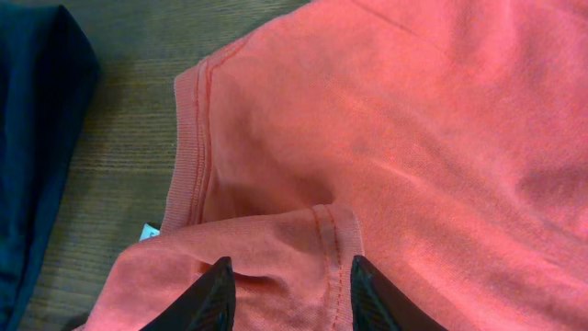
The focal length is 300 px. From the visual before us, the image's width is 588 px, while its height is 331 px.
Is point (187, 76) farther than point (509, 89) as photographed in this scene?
Yes

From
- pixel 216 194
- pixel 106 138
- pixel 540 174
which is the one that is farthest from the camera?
pixel 106 138

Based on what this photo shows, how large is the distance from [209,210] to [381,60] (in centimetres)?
10.6

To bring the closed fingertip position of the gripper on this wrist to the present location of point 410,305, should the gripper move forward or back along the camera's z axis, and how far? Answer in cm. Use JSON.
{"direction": "back", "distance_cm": 3.2}

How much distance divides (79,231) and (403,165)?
0.589ft

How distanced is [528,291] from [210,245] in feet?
0.404

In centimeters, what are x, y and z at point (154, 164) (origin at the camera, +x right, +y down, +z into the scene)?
(-7.6, -0.1, 16.2)

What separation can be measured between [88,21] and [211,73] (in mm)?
105

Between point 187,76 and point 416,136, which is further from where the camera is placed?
point 187,76

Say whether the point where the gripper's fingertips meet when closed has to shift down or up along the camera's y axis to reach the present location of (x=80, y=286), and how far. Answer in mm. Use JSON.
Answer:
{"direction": "down", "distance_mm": 34}

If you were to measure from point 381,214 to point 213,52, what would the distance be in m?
0.120

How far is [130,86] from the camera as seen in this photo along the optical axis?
0.173 meters

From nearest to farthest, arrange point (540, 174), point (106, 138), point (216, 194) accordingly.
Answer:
point (540, 174)
point (216, 194)
point (106, 138)

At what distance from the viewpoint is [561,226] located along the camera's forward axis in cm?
10.8

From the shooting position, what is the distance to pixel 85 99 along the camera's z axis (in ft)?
0.571

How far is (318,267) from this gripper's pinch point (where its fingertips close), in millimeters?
22

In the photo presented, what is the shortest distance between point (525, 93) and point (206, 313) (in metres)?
0.141

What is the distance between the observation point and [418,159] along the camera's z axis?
12.2cm

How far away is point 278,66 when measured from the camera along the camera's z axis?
140mm

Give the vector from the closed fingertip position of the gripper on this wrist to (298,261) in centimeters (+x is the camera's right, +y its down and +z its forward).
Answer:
(0.2, 0.3, 2.0)

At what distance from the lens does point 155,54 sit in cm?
17.1

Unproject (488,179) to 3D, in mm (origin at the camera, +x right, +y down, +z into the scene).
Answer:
(74, 5, 113)

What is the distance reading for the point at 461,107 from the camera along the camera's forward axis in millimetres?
125

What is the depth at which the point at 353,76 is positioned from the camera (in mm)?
129

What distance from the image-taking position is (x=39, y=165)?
15.5 cm

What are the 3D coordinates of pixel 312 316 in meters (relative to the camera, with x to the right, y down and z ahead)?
(0.007, 0.061, 0.120)

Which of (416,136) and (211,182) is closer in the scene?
(416,136)
